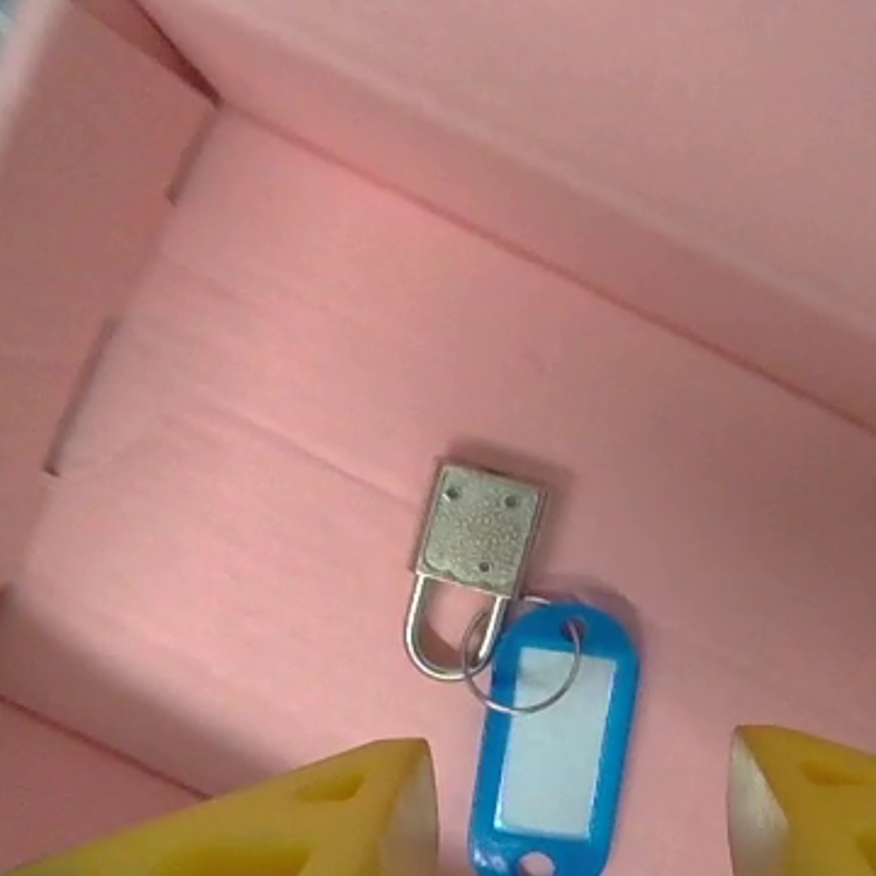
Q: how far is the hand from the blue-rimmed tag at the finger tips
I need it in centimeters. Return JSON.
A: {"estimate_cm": 5.5}
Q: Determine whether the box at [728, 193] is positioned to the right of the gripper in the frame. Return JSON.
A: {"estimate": true}
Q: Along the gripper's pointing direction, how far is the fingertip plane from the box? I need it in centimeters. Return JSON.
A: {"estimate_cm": 3.2}
